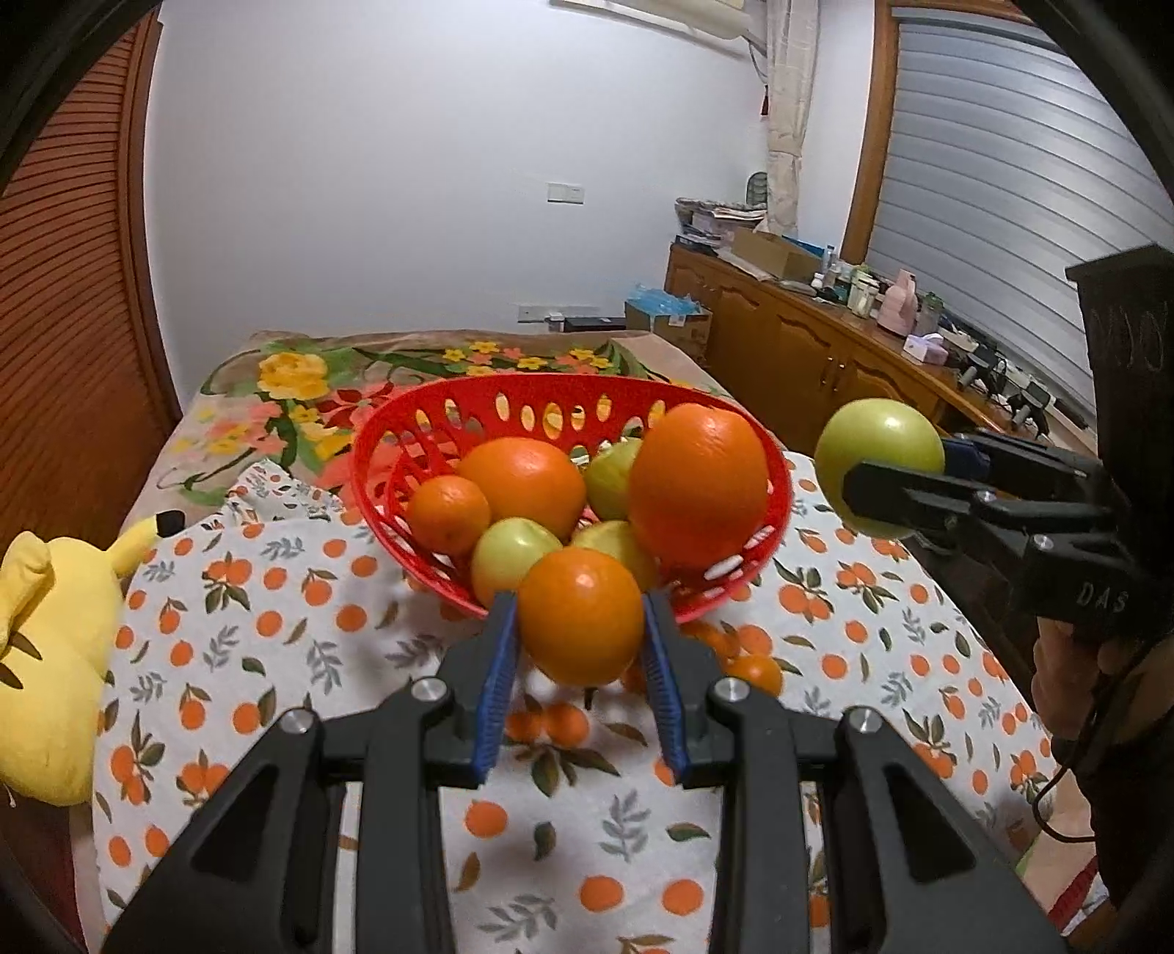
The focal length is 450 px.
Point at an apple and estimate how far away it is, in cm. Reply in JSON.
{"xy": [881, 456], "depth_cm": 12.5}
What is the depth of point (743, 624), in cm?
28.4
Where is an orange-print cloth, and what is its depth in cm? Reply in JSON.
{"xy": [257, 610], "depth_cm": 23.9}
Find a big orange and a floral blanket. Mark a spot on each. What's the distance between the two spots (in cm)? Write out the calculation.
Big orange: pixel (698, 485), depth ≈ 20.9 cm
Floral blanket: pixel (294, 382), depth ≈ 94.7 cm
Gap across the image ≈ 82.6 cm
Depth gap = 94.7 - 20.9 = 73.8 cm
Total distance = sqrt(gap across the image^2 + depth gap^2) = sqrt(82.6^2 + 73.8^2) = 110.8 cm
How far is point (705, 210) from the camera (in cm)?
174.5
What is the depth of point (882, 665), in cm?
25.7
